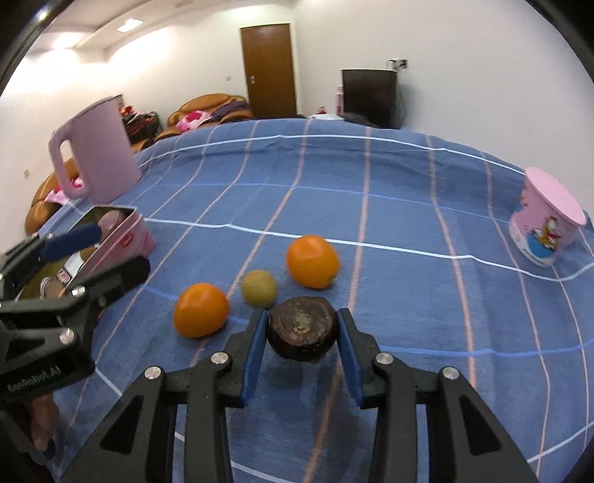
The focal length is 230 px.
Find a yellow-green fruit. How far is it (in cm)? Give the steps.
Position in the image: (258, 285)
Edge pixels: (240, 288), (277, 288)
Apparent span = 277 - 240 = 37 px
Physical span: about 2.5 cm
Depth = focal length * physical span / apparent span = 230 * 2.5 / 37 = 15.5 cm
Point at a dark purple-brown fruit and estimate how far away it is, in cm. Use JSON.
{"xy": [302, 329], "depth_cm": 10.4}
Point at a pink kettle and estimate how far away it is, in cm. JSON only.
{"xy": [110, 180], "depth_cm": 32.4}
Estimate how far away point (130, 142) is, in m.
2.70
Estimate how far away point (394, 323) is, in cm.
13.8
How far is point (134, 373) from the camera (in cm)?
11.5
